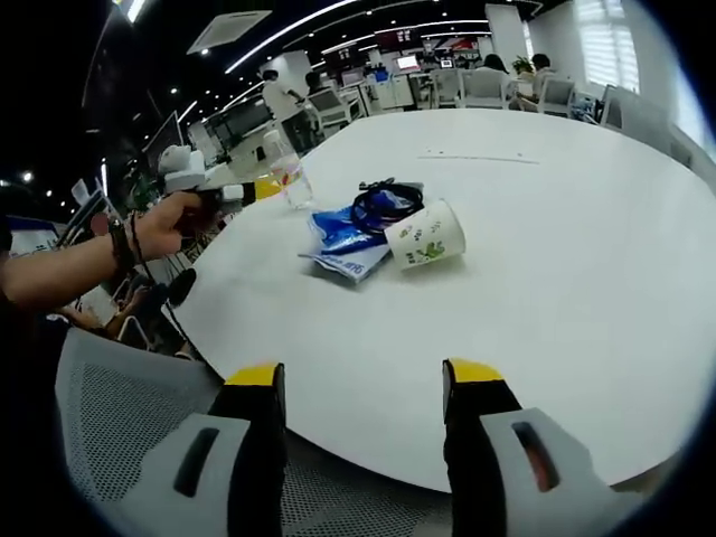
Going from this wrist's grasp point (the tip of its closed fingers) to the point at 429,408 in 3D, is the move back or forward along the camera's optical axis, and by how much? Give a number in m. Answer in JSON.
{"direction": "forward", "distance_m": 0.040}

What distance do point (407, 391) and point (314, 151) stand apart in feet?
2.795

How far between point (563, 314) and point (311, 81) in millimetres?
3235

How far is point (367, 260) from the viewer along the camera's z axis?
301 mm

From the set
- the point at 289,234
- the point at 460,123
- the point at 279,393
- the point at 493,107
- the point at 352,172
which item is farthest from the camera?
the point at 493,107

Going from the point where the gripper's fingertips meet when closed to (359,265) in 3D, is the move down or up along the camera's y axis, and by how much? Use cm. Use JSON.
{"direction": "up", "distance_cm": 5.4}

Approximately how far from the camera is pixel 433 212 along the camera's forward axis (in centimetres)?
24.6

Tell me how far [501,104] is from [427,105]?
1.885m

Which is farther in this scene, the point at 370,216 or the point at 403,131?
the point at 403,131

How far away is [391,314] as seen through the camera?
246 mm

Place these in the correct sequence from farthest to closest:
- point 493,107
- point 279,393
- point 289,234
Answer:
1. point 493,107
2. point 289,234
3. point 279,393

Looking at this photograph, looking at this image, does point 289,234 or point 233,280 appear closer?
point 233,280

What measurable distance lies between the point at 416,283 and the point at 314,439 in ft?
0.651

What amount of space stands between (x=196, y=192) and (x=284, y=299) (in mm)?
201

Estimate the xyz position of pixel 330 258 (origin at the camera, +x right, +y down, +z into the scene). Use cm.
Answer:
(-4.2, -0.7, 30.9)

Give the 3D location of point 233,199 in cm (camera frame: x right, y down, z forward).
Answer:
(-18.3, -9.2, 29.1)

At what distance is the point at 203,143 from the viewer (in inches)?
166.43

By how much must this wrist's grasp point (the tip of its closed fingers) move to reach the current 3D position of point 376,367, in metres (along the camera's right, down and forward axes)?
(0.002, 0.043, 0.082)

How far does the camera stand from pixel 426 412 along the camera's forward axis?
16.6 cm

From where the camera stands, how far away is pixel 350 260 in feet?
1.009

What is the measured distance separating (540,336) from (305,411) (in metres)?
0.239

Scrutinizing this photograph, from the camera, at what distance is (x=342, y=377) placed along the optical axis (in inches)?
8.31

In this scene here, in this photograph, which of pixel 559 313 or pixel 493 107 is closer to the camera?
pixel 559 313

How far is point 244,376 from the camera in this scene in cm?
8.4

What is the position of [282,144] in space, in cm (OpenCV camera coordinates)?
(-15.5, -23.3, 40.0)

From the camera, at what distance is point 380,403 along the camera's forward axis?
183mm

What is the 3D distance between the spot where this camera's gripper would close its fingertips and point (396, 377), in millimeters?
86
